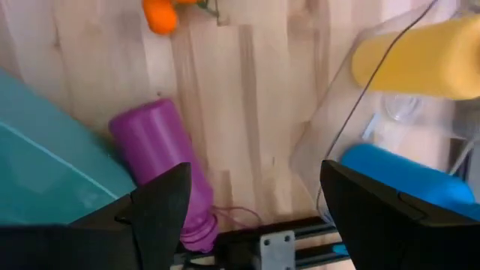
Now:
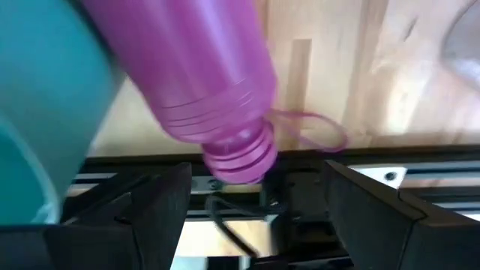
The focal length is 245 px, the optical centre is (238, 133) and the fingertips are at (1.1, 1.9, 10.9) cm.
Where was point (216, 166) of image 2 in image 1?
[185, 241]
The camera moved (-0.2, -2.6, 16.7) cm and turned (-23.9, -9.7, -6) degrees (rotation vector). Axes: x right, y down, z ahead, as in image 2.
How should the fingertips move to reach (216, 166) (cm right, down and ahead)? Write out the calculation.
Match in image 1: (185, 241)
Lens distortion: small
Without the rotation = (185, 241) rotated by (23.9, 9.7, 6) degrees = (226, 128)
Shift in y = 128 − 166 = -38 px
Pixels from centre = 128 − 133 = -5 px
Depth = (focal length × move down − pixels from centre × move ahead) ÷ shift = (245 × (-2.6) − (-5) × 16.7) ÷ (-38) = (-637 − (-83.5)) ÷ (-38) = -553.5 ÷ (-38) = 14.6 cm
Right of the camera = (x − centre x) × depth ÷ focal length = (216 − 238) × 14.6 ÷ 245 = -1.3 cm
Down from the camera = (y − centre y) × depth ÷ focal length = (166 − 133) × 14.6 ÷ 245 = 2.0 cm
From the fingertips = (right, down, depth) − fingertips = (-1.3, 2.0, 14.6) − (1.1, 1.9, 10.9) = (-2.4, 0.1, 3.7) cm
Would the fingertips close on that exact spot? no
